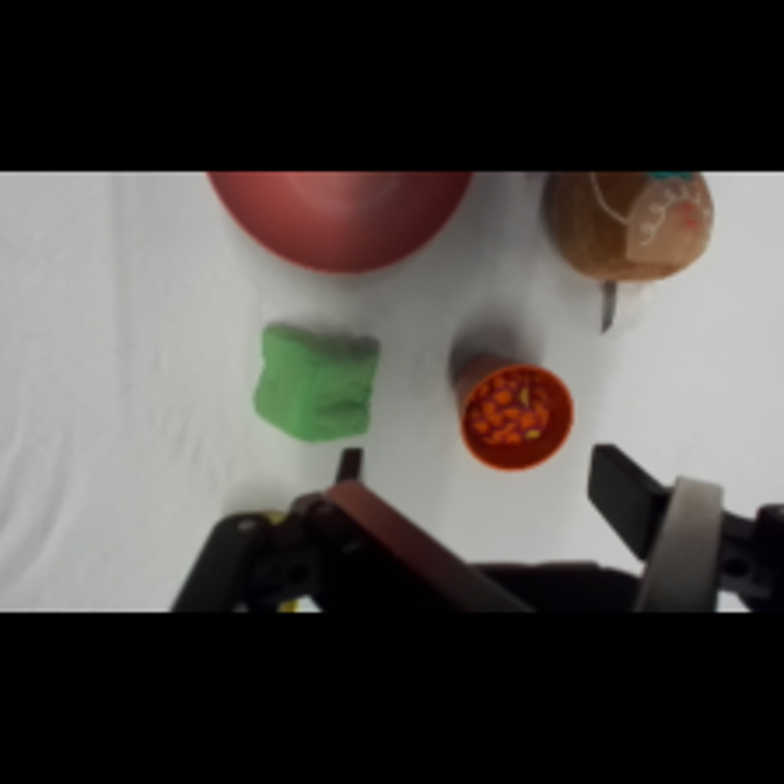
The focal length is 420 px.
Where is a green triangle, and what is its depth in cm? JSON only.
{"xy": [320, 379], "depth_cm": 32.2}
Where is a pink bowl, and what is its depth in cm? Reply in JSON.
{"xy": [341, 215], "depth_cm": 31.7}
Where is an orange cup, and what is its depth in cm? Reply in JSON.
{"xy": [516, 414], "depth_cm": 31.0}
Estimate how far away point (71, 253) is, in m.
0.325
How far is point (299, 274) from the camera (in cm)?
34.1
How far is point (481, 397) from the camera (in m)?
0.311
